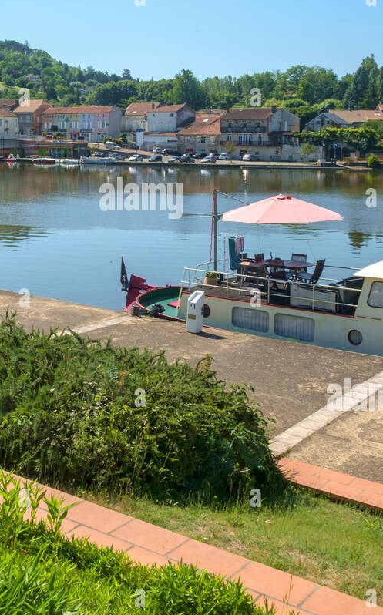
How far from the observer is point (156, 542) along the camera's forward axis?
536 centimetres

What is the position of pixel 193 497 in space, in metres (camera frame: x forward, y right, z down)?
(6.90, 0.01, 1.80)

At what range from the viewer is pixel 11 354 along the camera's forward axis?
7957 millimetres

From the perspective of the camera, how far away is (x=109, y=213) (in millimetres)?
54259

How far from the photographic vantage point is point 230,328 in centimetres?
1757

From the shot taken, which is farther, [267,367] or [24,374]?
[267,367]

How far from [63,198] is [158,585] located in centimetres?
6189

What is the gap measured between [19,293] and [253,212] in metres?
7.22

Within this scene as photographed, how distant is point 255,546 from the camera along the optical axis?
19.6 feet

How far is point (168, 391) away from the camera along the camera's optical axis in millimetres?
7329

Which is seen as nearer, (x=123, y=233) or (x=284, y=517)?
(x=284, y=517)

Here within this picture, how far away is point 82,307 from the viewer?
716 inches

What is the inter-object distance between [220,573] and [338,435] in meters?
5.08

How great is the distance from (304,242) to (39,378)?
36.9 meters

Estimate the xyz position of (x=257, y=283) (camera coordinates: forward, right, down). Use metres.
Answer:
(17.83, 1.65, -0.63)

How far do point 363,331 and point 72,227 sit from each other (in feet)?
109

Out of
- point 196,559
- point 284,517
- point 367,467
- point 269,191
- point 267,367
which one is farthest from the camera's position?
point 269,191

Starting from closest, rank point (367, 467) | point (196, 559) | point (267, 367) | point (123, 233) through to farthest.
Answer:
point (196, 559), point (367, 467), point (267, 367), point (123, 233)

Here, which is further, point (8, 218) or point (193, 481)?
point (8, 218)

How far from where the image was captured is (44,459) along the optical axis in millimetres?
6802

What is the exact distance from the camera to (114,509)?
20.9ft

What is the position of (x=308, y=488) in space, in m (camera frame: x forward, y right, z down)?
(7.63, 1.21, 1.88)

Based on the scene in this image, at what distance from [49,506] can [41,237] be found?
37.2 metres
